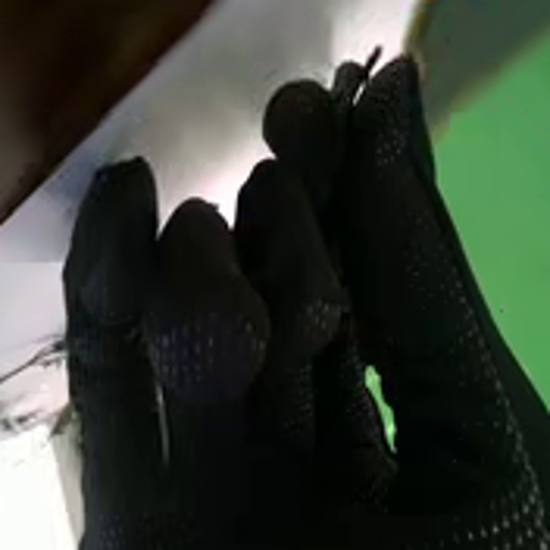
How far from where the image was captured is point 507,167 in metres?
1.192

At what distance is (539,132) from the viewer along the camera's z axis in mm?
1168

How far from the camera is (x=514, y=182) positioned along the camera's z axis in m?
1.190

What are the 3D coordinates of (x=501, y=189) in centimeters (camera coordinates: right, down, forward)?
(74.3, -16.0, 119.8)

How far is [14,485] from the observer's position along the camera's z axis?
2.613m

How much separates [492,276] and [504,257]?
0.050m

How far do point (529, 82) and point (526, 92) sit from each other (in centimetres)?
1.8

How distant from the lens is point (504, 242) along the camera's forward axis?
1.200m

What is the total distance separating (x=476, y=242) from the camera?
121.8 centimetres

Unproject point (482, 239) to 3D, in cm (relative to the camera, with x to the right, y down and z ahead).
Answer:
(69.0, -6.8, 121.4)

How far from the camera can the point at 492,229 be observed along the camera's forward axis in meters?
1.206

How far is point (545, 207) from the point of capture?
1174mm

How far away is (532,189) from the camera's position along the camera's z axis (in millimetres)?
1180

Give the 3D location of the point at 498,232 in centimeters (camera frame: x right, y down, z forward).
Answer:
(73.4, -7.9, 120.3)
